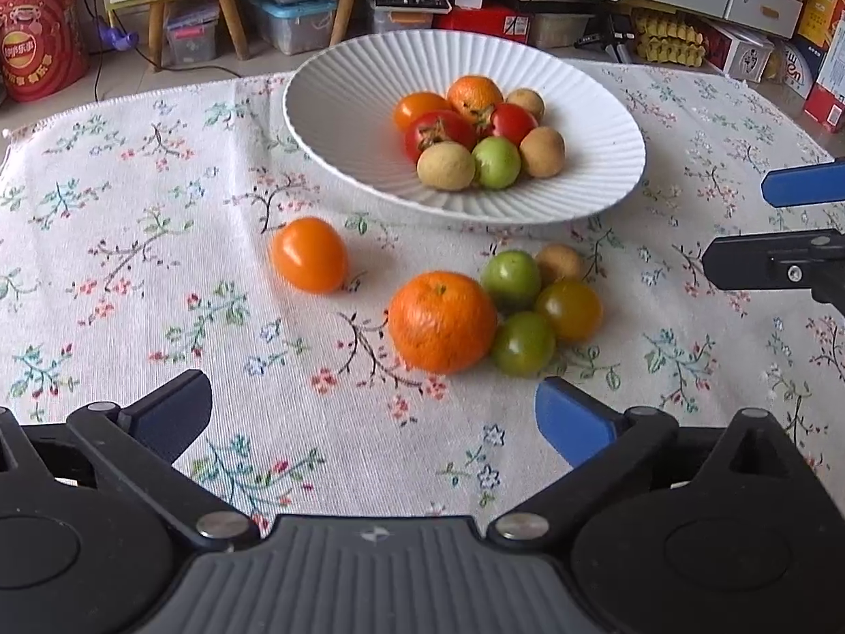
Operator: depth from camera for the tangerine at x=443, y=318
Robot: I'd estimate 18.0 cm.
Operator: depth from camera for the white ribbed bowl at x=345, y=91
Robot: I'd estimate 29.8 cm.
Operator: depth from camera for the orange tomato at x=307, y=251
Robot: I'd estimate 21.4 cm.
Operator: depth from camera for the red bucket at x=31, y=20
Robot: I'd estimate 87.0 cm.
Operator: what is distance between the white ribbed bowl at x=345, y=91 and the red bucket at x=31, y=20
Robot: roughly 105.5 cm
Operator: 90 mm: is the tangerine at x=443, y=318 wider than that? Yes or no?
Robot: no
